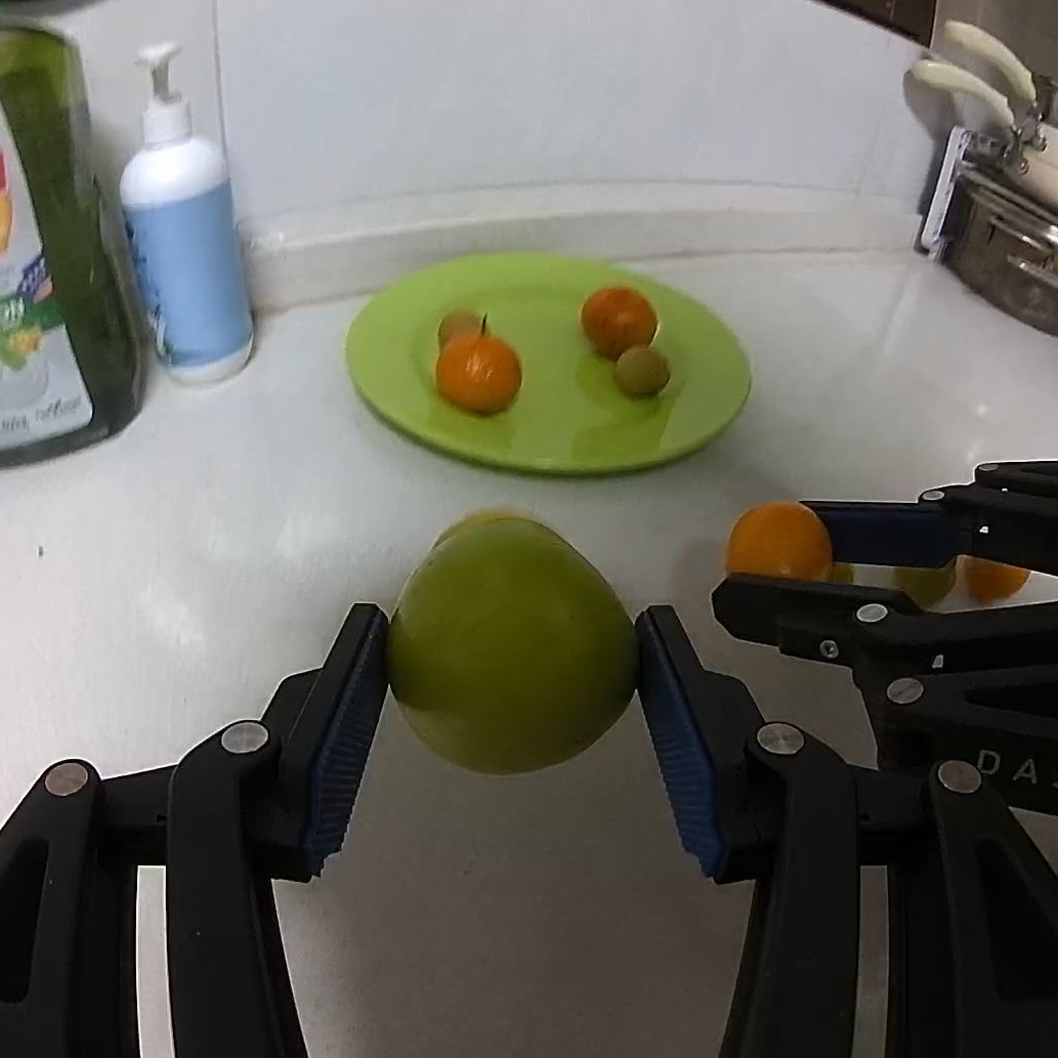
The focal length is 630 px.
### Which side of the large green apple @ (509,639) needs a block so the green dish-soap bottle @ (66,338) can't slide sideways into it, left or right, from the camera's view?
Left.

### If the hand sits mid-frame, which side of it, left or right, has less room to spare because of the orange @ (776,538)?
Right.

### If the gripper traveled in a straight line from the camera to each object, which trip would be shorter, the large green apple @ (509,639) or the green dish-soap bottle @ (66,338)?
The large green apple.

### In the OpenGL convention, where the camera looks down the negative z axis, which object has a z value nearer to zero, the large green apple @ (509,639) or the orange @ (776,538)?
The large green apple.

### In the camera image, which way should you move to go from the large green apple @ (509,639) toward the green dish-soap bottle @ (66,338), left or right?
Left.

